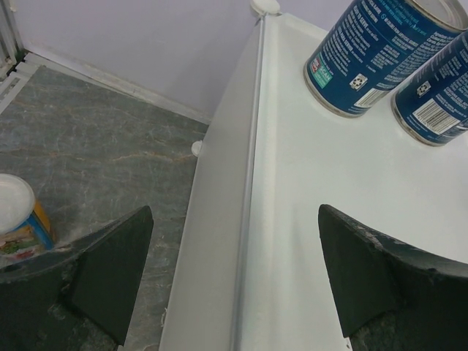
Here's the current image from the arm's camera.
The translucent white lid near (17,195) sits 0.271 m from the gripper's fingertips.
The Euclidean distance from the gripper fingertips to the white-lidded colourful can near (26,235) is 0.298 m.
